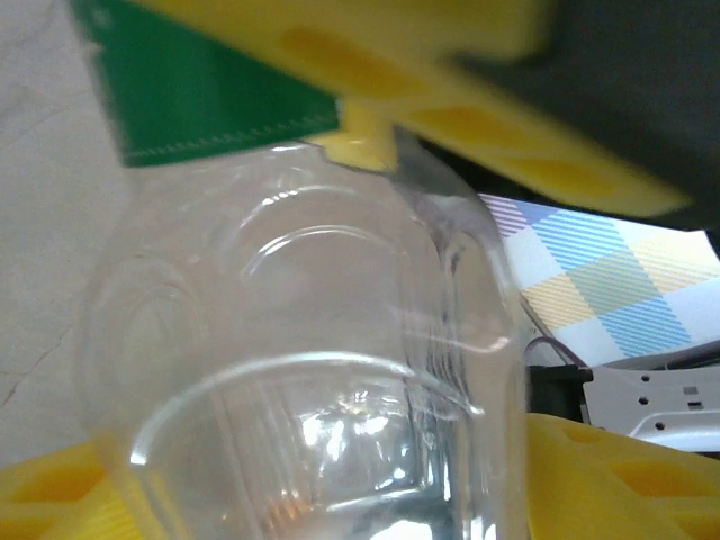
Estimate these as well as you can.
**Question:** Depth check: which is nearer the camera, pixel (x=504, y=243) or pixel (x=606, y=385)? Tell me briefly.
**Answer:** Going with pixel (x=606, y=385).

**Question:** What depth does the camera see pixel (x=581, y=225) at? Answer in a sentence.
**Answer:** I'd estimate 58.6 cm.

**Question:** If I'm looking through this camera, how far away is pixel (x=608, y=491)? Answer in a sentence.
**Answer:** I'd estimate 6.1 cm.

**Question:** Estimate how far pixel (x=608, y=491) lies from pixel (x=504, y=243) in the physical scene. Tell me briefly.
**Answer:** Around 61.9 cm.

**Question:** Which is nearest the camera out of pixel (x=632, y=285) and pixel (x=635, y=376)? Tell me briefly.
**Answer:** Pixel (x=635, y=376).

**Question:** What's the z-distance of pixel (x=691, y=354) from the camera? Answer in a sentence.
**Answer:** Pixel (x=691, y=354) sits about 61.9 cm away.

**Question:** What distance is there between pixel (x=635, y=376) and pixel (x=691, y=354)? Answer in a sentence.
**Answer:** The distance is about 40.5 cm.

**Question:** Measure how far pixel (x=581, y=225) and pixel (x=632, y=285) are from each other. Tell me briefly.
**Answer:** Roughly 11.4 cm.

